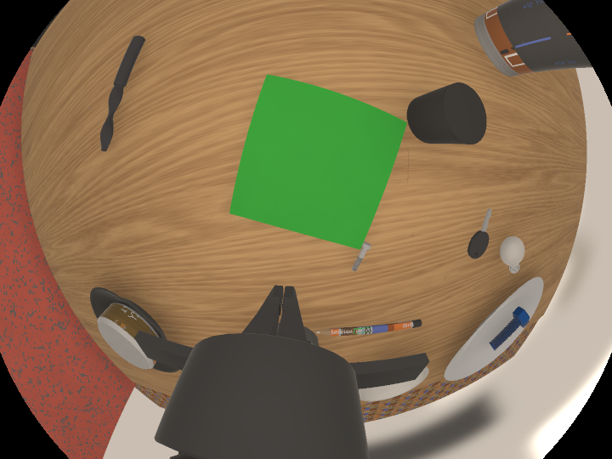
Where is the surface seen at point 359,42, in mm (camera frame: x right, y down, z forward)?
(33, -118, 88)

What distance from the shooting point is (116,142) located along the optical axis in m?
0.103

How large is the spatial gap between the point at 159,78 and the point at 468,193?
246mm

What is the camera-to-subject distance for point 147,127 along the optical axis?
10.2 centimetres

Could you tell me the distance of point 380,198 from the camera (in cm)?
12.1

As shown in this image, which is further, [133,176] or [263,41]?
[133,176]

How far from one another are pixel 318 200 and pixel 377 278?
0.077 metres

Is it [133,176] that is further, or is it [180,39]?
[133,176]

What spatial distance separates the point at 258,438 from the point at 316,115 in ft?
0.434

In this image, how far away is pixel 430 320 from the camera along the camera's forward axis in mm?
171

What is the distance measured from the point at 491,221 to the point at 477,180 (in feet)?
0.155

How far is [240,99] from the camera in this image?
0.102 m

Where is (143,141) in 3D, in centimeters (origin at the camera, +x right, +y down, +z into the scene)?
(-11.8, -6.4, 10.6)

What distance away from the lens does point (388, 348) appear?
0.183 m

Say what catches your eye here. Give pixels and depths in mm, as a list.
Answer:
- bulb (512, 252): 120 mm
- key (479, 240): 135 mm
- pencil (371, 329): 161 mm
- can (123, 331): 127 mm
- bolt (360, 255): 135 mm
- cylinder (448, 116): 70 mm

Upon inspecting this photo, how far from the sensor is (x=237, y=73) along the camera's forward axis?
0.312 ft

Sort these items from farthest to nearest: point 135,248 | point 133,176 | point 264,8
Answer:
point 135,248 > point 133,176 > point 264,8

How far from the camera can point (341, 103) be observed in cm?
10.1
